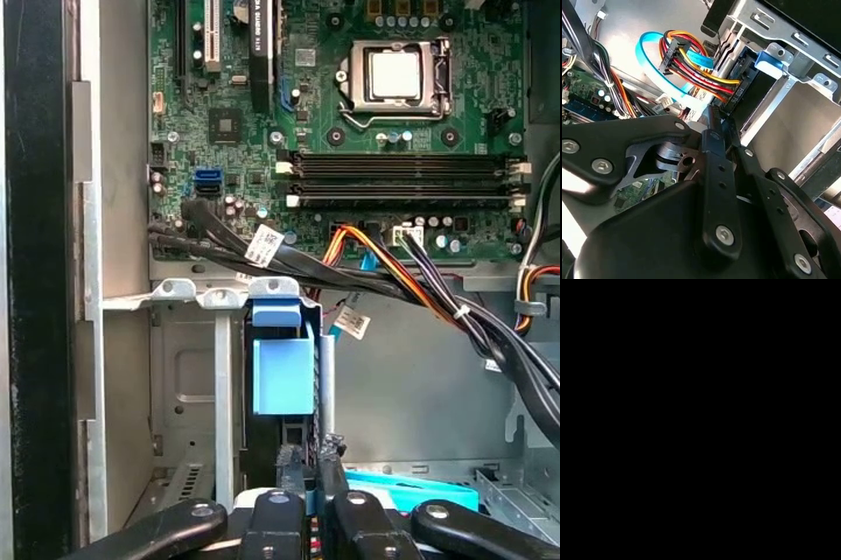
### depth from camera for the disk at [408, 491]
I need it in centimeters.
18.2 centimetres

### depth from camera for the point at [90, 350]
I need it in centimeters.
14.6 centimetres

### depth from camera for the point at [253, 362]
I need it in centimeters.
15.9 centimetres

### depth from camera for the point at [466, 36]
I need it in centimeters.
30.0 centimetres

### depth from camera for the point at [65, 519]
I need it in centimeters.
14.0 centimetres

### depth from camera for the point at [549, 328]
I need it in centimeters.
26.8 centimetres

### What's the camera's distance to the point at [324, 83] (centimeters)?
29.8 centimetres

